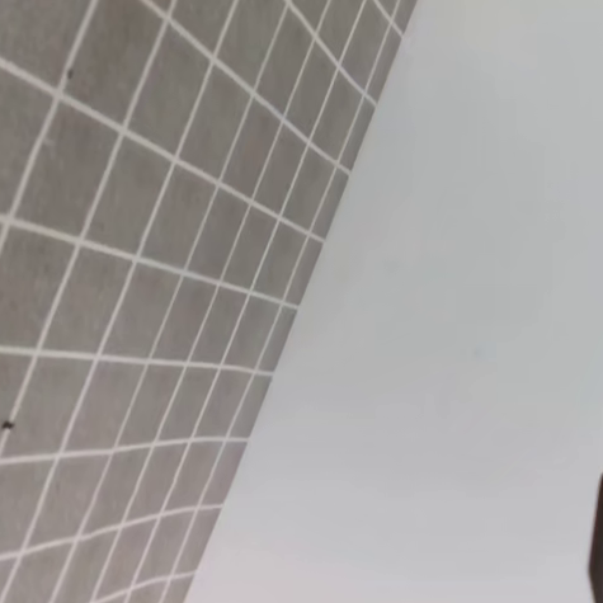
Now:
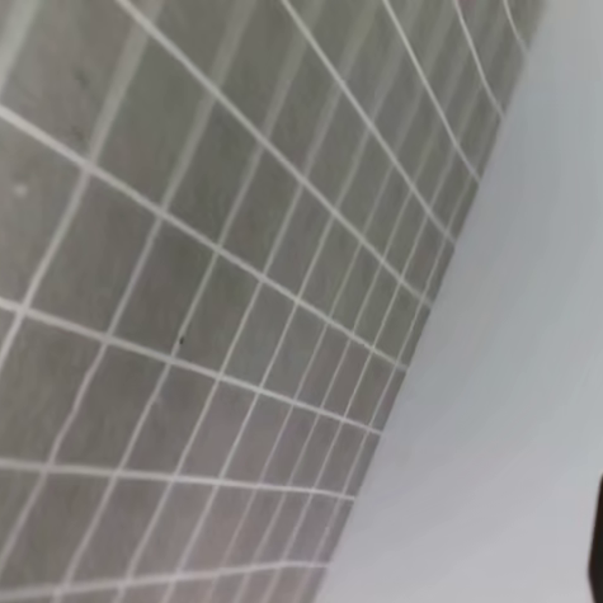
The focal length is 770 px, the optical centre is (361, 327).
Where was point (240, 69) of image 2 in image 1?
out of view
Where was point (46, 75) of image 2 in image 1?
out of view
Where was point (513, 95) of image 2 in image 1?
out of view
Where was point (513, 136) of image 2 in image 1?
out of view
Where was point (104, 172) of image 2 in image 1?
out of view
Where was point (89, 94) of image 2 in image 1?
out of view
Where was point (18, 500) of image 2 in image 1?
out of view
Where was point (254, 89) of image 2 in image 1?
out of view
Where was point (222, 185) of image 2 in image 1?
out of view
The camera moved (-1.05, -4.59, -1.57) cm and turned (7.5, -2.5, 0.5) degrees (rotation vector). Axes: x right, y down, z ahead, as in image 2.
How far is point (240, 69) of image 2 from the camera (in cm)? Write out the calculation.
Match in image 1: out of view, so can't triangulate
Estimated depth ≈ 33.9 cm
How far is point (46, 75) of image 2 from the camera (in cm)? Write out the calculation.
Match in image 1: out of view, so can't triangulate
Estimated depth ≈ 26.6 cm
